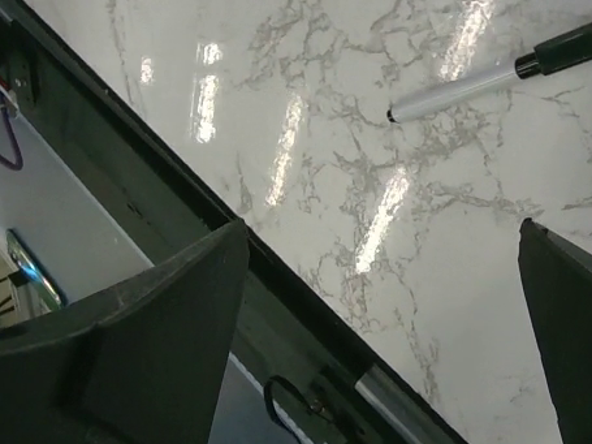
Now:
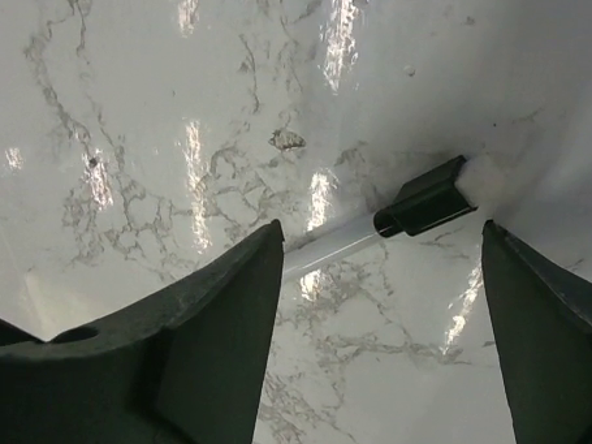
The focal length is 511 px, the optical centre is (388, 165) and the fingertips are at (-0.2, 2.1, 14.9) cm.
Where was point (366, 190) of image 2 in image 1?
[514, 42]
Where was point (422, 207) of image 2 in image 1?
[565, 47]
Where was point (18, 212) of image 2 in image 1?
[217, 33]
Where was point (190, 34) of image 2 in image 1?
out of view
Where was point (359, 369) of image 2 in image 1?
[445, 220]
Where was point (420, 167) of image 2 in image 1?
[566, 26]
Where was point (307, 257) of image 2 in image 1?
[442, 94]
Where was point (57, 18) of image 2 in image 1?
out of view
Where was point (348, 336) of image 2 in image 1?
[447, 185]
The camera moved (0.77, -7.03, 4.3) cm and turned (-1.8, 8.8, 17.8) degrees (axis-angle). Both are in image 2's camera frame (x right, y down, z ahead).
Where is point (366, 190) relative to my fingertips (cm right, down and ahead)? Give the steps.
Same point in image 1: (514, 42)
Lens distortion: small
Corrected for the turn = (514, 42) rotated by (1.8, -8.8, -17.8) degrees = (390, 7)
Parallax in y = 7 - 190 = -183 px
Pixels from centre = 7 - 165 = -158 px
Depth = (focal length * move down - pixels from centre * move ahead) / parallax = (511 * (-7.03) - (-158) * 4.3) / (-183) = (-3592.33 - (-679.4)) / (-183) = -2912.93 / (-183) = 15.9 cm
Right of the camera = (x - centre x) * depth / focal length = (366 - 388) * 15.9 / 511 = -0.7 cm
Down from the camera = (y - centre y) * depth / focal length = (190 - 165) * 15.9 / 511 = 0.8 cm
From the fingertips = (right, down, depth) - fingertips = (-0.7, 0.8, 15.9) - (-0.2, 2.1, 14.9) = (-0.5, -1.3, 1.0) cm
Is that point where the fingertips would close? no
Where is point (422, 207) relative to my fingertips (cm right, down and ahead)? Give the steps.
Same point in image 1: (565, 47)
Lens distortion: small
Corrected for the turn = (565, 47) rotated by (1.8, -8.8, -17.8) degrees = (438, -1)
Parallax in y = -1 - 207 = -208 px
Pixels from centre = -1 - 165 = -166 px
Depth = (focal length * move down - pixels from centre * move ahead) / parallax = (511 * (-7.03) - (-166) * 4.3) / (-208) = (-3592.33 - (-713.8)) / (-208) = -2878.53 / (-208) = 13.8 cm
Right of the camera = (x - centre x) * depth / focal length = (422 - 388) * 13.8 / 511 = 0.9 cm
Down from the camera = (y - centre y) * depth / focal length = (207 - 165) * 13.8 / 511 = 1.1 cm
From the fingertips = (right, down, depth) - fingertips = (0.9, 1.1, 13.8) - (-0.2, 2.1, 14.9) = (1.1, -1.0, -1.1) cm
Is that point where the fingertips would close? maybe
